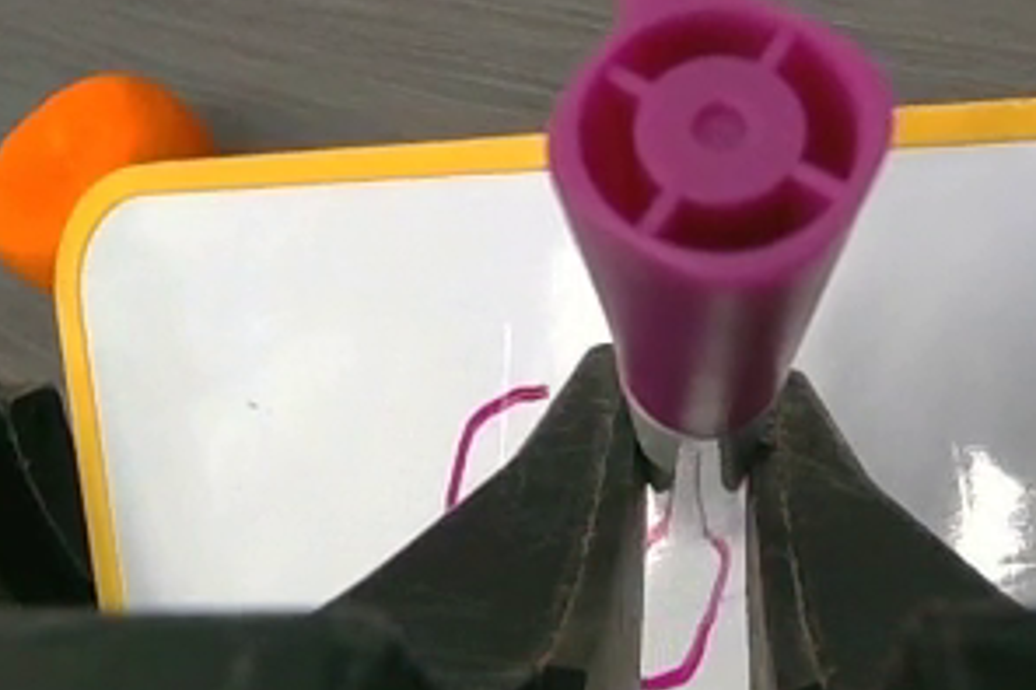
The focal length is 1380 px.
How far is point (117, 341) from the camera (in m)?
0.252
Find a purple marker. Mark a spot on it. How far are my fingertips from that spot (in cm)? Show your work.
Where the fingertips would meet: at (696, 396), depth ≈ 14.9 cm
Purple marker: at (722, 134), depth ≈ 6.3 cm
Forward = object depth − fingertip depth = 6.3 − 14.9 = -8.6 cm
Right of the fingertips ≈ 0.3 cm
Down from the fingertips ≈ -2.2 cm
Total distance = √(forward² + right² + down²) = √((-8.6)² + 0.3² + (-2.2)²) = 8.9 cm
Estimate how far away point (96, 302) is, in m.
0.252
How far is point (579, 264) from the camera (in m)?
0.208
